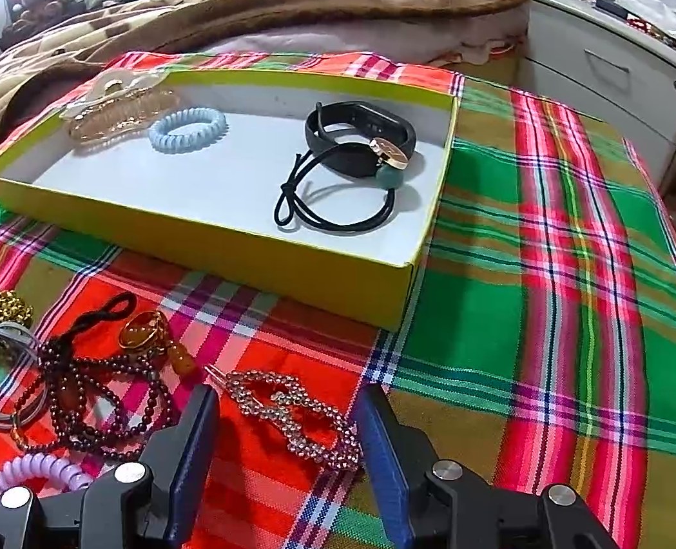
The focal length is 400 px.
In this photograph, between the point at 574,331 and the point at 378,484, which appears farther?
the point at 574,331

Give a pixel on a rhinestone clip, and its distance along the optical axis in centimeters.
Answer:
[294,412], 12.1 centimeters

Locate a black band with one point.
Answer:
(359, 135)

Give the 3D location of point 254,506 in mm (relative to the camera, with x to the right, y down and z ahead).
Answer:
(-23, 69, 101)

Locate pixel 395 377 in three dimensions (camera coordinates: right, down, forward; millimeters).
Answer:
(20, 34, 131)

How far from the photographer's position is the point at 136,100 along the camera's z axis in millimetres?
241

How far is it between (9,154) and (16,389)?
18.7 centimetres

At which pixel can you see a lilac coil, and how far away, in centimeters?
[43,473], 9.4 centimeters

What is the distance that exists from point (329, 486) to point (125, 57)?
50.1 cm

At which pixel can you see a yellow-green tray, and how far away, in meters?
(217, 245), 0.138 meters

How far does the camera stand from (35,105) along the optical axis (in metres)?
0.422

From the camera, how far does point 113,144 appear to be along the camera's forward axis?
24.3cm

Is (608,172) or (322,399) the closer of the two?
(322,399)

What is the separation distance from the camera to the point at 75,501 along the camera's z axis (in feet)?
0.195

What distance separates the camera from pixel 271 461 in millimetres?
111

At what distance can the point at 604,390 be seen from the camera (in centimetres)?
12.4

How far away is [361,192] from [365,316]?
0.256 feet

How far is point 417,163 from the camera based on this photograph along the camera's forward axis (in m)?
0.214

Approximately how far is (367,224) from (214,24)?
541 mm

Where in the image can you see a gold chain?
[8,306]

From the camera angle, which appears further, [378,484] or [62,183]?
[62,183]

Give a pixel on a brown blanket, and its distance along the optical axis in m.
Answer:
[223,6], 0.521 m

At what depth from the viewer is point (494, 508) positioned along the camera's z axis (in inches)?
2.54
